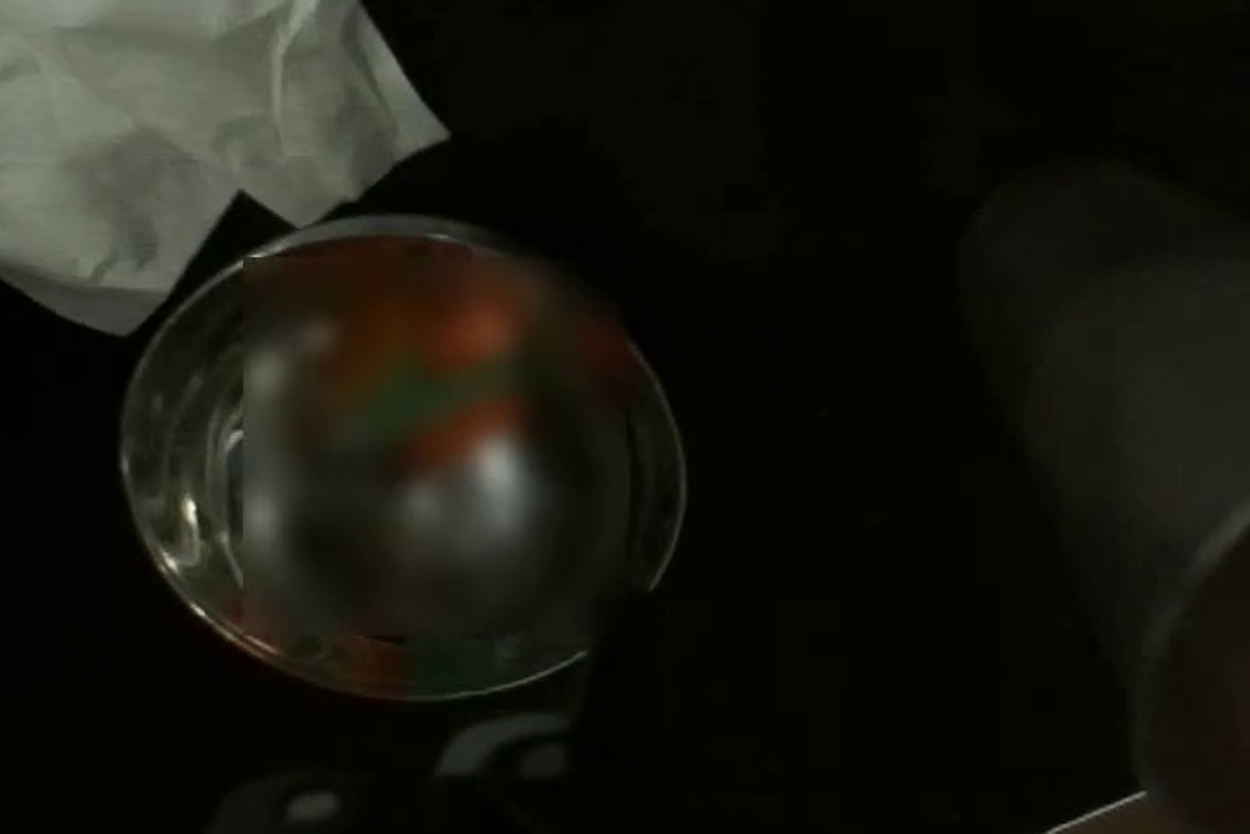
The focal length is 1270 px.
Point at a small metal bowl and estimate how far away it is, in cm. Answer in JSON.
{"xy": [408, 452], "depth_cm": 31.6}
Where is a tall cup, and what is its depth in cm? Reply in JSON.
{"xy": [1169, 383], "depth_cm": 21.9}
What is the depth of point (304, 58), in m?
0.281
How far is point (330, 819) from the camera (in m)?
0.105
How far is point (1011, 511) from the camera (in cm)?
38.4
